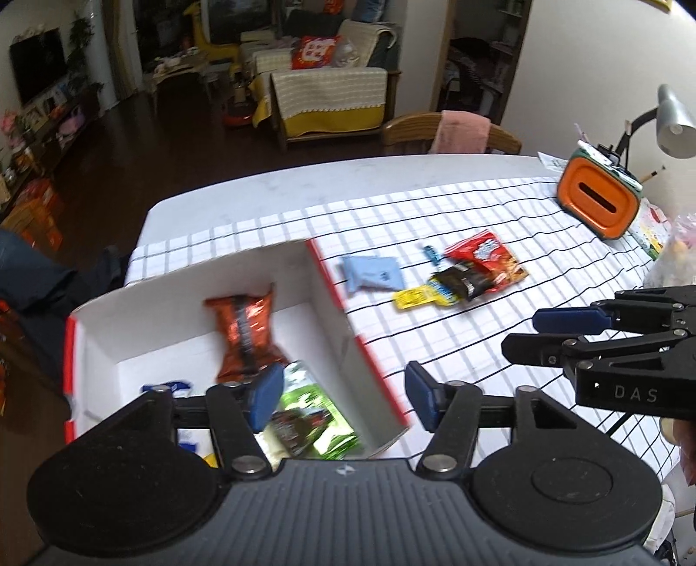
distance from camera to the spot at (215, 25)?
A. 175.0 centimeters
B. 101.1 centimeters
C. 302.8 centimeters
C. 302.8 centimeters
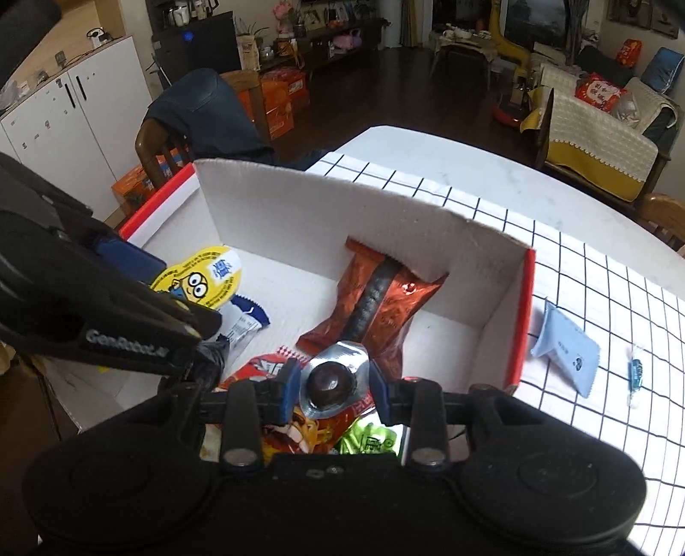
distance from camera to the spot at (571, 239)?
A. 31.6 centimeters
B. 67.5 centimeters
A. 31.6 centimeters
